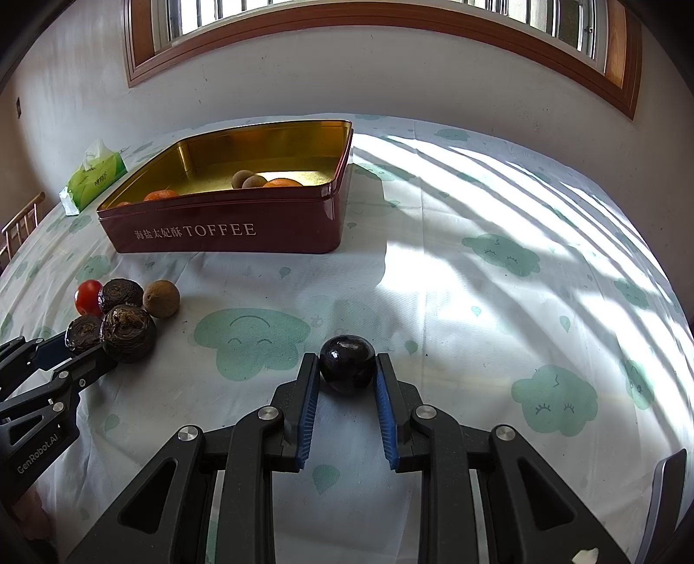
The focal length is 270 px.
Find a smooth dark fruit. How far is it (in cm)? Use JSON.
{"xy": [348, 357], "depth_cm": 10.8}
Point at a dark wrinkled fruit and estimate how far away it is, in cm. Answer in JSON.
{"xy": [129, 329], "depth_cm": 11.3}
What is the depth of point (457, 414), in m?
0.111
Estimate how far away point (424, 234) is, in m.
0.197
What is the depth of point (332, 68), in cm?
45.4
